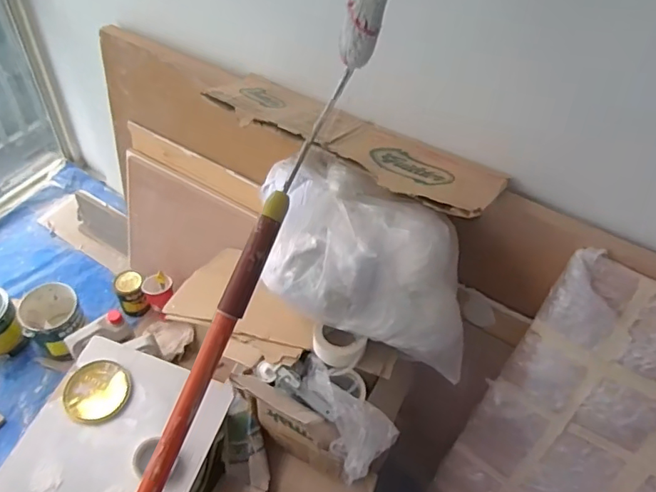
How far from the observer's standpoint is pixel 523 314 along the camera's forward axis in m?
1.24

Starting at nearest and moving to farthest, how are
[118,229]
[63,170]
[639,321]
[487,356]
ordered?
[639,321], [487,356], [118,229], [63,170]

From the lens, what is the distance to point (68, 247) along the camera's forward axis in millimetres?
1927

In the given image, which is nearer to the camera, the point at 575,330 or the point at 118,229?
the point at 575,330

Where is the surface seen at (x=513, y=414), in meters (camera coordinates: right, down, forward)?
(0.411, 0.377, 1.207)

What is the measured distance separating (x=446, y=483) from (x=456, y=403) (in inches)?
7.90

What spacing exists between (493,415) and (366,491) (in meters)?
0.35

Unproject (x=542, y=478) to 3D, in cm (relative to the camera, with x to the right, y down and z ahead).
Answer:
(48.8, 53.2, 123.9)

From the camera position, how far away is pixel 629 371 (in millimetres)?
1060

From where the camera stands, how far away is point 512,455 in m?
1.25

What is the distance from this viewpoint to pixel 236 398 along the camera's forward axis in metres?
1.36

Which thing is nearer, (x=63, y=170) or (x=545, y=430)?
(x=545, y=430)

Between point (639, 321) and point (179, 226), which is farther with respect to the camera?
point (179, 226)

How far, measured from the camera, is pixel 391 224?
3.362 feet

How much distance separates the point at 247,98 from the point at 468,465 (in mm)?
1027

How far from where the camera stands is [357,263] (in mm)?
996

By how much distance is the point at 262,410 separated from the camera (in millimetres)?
1222

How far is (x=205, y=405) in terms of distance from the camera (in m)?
1.17

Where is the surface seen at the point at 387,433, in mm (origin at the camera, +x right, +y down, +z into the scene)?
(112, 359, 1014)

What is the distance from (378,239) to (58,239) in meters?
1.47

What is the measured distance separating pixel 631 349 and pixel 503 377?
0.26 metres

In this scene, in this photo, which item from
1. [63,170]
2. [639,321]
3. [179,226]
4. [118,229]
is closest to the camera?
[639,321]

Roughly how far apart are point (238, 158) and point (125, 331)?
2.027 feet
